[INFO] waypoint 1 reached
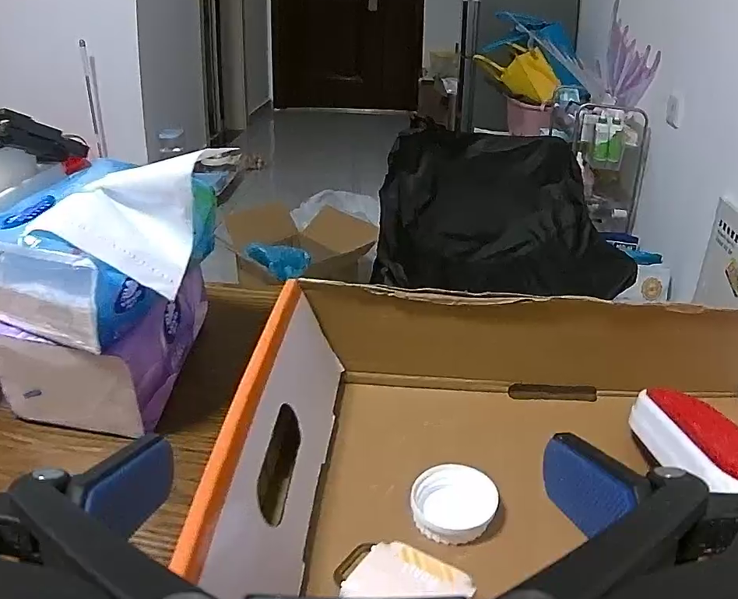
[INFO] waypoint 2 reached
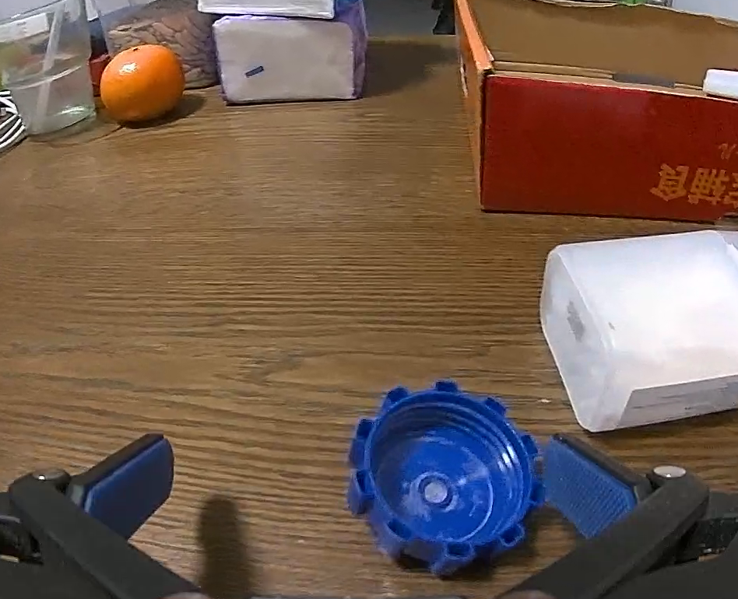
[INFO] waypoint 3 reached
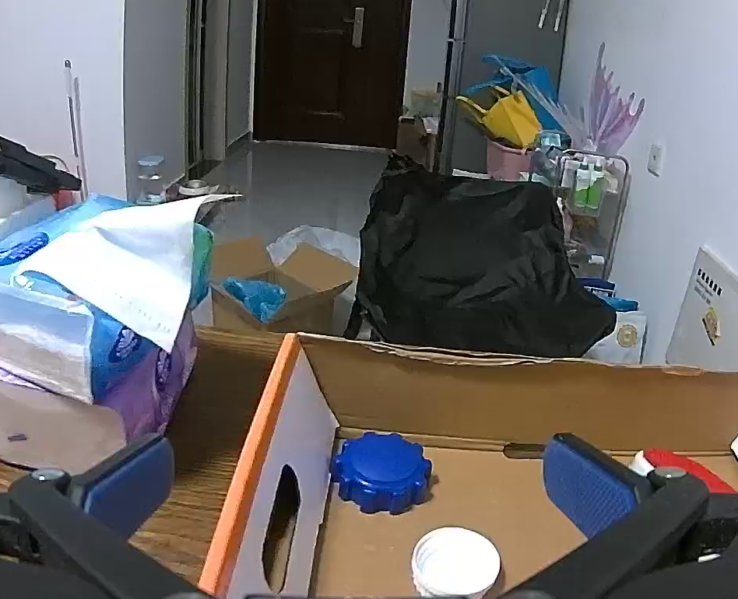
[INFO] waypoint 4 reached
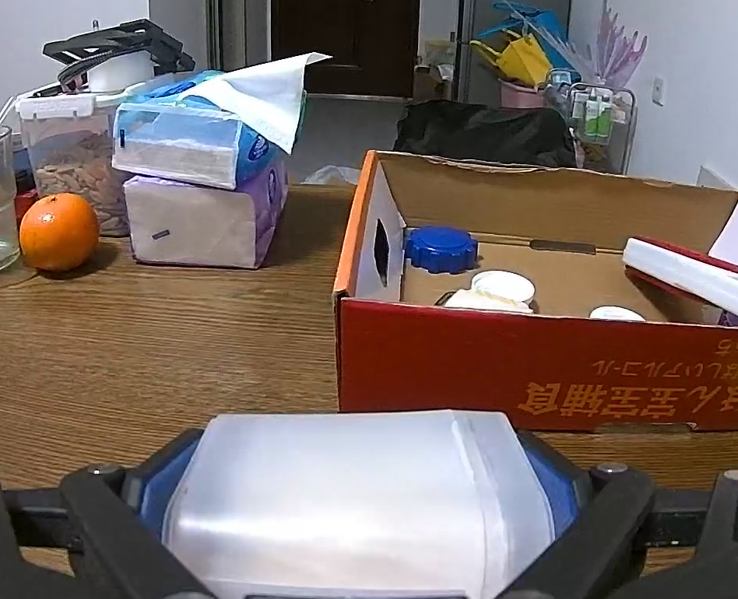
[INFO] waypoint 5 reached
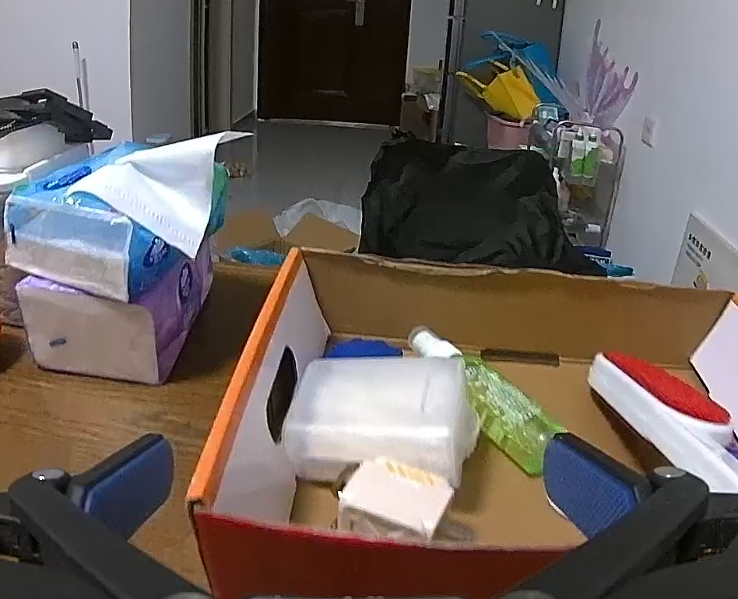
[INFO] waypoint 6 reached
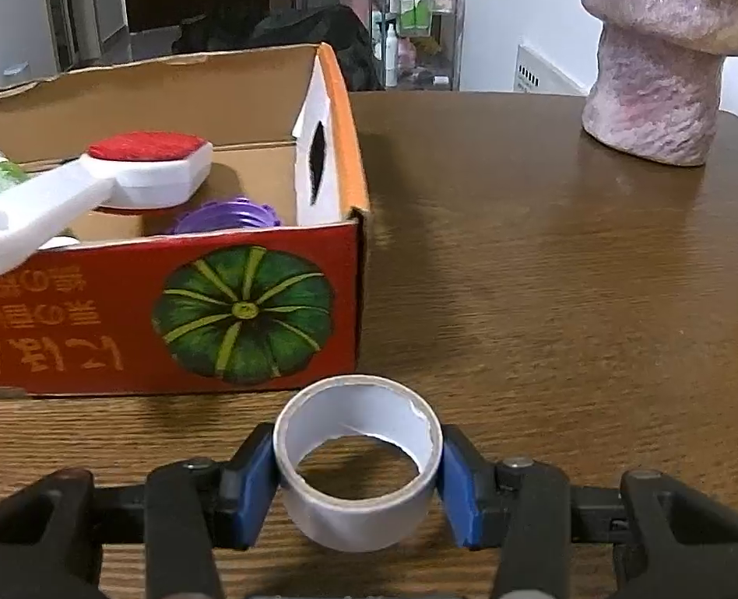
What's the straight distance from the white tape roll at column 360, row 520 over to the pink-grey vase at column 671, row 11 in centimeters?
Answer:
Best guess: 35.1 cm.
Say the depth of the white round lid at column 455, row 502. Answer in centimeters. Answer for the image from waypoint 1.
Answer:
Roughly 25.5 cm from the viewpoint.
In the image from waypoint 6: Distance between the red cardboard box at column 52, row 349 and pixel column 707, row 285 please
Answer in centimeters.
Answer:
Straight line: 29.7 cm.
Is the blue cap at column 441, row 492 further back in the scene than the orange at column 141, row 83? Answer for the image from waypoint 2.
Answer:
no
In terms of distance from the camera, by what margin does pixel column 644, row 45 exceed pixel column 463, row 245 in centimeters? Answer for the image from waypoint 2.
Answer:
Pixel column 644, row 45 sits 14.8 cm further back.
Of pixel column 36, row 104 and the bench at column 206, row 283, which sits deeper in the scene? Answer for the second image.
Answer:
It would be pixel column 36, row 104.
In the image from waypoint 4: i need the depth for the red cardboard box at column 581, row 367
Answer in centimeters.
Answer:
I'd estimate 24.9 cm.
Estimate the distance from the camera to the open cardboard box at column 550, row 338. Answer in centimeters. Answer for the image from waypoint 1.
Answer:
It's about 33.1 cm away.
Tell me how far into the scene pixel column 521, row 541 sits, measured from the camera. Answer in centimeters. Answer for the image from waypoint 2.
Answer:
Depth: 13.6 cm.
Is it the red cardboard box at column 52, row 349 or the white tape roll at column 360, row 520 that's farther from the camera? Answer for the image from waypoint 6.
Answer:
That would be the red cardboard box.
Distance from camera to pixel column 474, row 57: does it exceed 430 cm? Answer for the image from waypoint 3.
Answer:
no
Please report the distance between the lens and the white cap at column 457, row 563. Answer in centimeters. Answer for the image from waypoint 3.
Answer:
Maybe 24.5 cm.
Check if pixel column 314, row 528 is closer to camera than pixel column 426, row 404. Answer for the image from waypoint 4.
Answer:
yes
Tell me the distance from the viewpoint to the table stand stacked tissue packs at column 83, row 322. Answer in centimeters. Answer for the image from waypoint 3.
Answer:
Its depth is about 24.0 cm.
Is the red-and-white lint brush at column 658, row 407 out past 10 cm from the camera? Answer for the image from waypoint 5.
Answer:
yes
